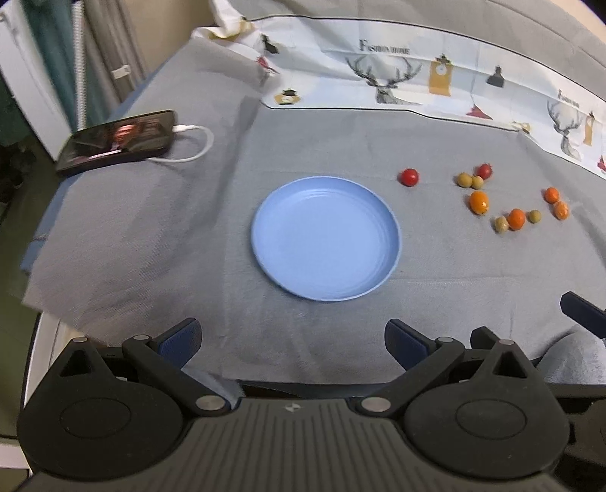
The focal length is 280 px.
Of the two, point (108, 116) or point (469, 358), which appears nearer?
point (469, 358)

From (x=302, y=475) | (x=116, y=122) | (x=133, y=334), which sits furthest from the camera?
(x=116, y=122)

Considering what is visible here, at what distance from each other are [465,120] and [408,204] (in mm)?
333

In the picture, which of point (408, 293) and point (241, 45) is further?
point (241, 45)

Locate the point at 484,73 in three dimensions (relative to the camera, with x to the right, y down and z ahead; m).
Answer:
(0.479, -0.455, 0.484)

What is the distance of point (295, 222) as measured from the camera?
38.7 cm

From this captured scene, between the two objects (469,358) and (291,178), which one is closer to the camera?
(469,358)

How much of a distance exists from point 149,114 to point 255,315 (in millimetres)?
279

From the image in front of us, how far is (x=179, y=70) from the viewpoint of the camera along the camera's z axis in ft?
1.085

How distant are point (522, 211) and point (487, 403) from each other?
1.564 ft

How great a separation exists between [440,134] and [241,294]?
19.69 inches

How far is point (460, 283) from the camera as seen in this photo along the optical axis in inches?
13.46

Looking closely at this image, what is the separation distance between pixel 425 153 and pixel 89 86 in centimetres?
85.8

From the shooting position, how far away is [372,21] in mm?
453

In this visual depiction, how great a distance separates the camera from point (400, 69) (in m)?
0.540

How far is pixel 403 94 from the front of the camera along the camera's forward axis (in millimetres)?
565

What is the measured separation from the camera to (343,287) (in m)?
0.341

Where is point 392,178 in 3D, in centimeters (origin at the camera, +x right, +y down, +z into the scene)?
(16.2, -12.6, 44.0)

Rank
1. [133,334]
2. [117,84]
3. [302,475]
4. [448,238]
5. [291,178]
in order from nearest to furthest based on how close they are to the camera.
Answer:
1. [302,475]
2. [133,334]
3. [448,238]
4. [291,178]
5. [117,84]

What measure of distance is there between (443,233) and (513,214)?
6.01 inches

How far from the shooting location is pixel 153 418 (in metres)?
0.049

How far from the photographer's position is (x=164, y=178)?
0.267m

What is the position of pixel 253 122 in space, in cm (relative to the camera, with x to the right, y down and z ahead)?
(-8.2, -25.9, 51.1)
